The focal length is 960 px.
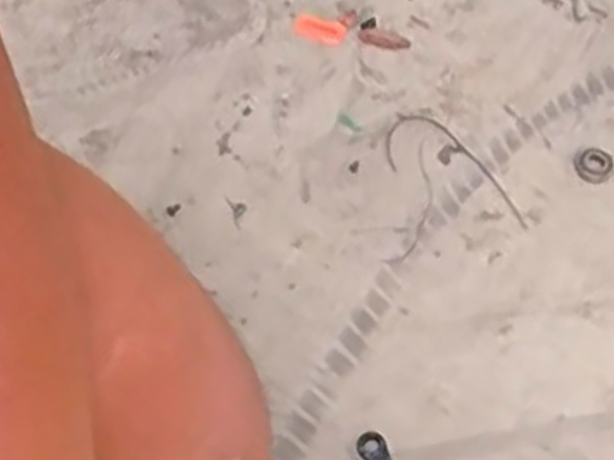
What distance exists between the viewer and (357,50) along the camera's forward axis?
0.97 m

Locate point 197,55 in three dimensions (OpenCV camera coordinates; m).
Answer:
(-0.111, -0.176, 0.974)

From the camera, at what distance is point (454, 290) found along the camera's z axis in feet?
2.79

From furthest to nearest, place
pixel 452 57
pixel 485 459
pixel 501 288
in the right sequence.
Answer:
pixel 452 57 → pixel 501 288 → pixel 485 459

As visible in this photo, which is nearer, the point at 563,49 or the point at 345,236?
the point at 345,236

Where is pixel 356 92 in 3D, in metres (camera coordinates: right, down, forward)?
(0.048, -0.134, 0.942)

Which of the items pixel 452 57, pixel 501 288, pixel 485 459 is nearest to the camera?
pixel 485 459

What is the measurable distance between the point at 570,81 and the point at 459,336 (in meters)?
0.30

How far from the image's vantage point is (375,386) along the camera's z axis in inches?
31.53

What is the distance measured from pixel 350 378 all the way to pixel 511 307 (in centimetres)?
15.6

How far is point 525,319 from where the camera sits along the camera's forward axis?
83.7cm

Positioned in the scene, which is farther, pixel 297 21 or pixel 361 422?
pixel 297 21

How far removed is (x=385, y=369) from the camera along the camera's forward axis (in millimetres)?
809

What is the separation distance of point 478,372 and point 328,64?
34.4 cm

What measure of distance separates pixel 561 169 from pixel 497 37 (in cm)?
16.3

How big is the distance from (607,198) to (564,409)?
0.21 metres

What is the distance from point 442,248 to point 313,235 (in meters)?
0.12

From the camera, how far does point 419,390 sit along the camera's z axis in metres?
0.80

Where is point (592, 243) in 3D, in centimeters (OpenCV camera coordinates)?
(25.5, 1.3, 86.7)

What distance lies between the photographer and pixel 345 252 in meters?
0.86

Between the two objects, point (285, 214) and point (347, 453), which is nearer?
point (347, 453)

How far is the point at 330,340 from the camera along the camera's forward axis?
0.82m

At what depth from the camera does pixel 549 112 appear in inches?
36.60
